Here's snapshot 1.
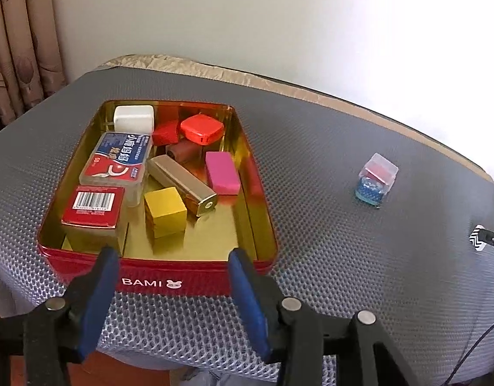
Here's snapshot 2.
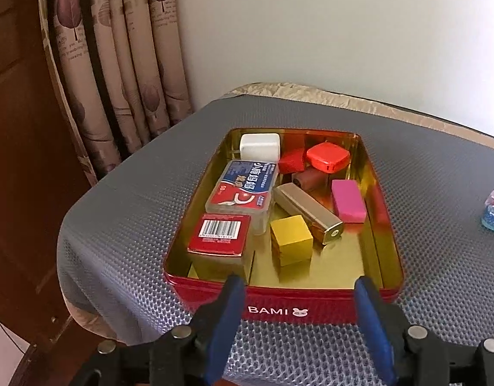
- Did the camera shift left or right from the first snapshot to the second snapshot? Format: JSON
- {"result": "left"}
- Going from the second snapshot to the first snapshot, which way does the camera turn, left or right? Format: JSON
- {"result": "right"}
